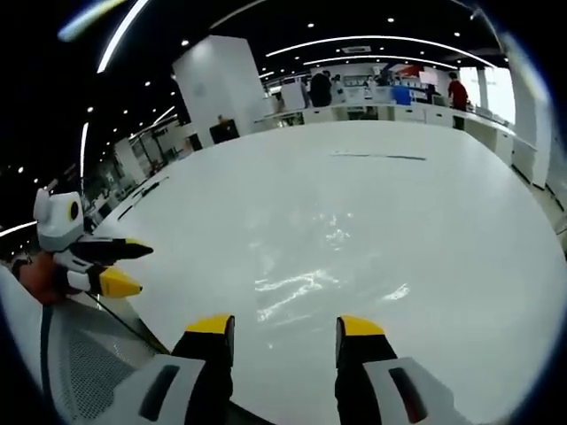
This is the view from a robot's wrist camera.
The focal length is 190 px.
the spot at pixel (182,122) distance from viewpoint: 2471 mm
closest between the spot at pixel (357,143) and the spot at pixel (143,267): The spot at pixel (143,267)
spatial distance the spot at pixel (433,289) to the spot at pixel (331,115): 2341 mm
